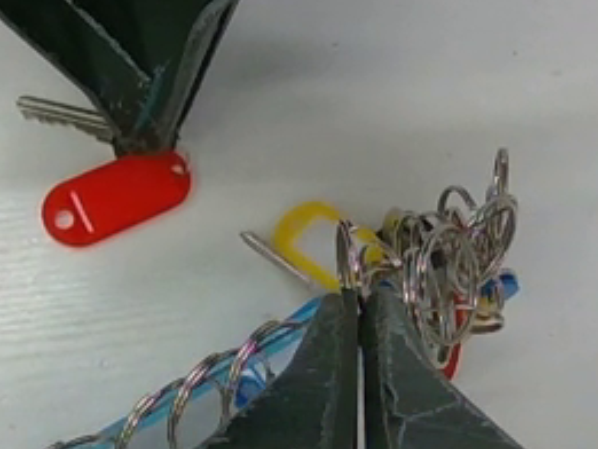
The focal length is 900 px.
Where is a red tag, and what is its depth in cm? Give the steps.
Pixel: (124, 193)
Edge pixels: (47, 226), (186, 166)
Size in the image = sqrt((186 - 47)^2 + (226 - 166)^2) = 151 px
Actual size: about 4.7 cm
Distance from the camera = focal length * actual size / size in the image = 900 * 4.7 / 151 = 28.0 cm
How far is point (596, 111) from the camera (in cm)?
35.4
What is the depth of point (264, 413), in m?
0.09
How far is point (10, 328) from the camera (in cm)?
26.6
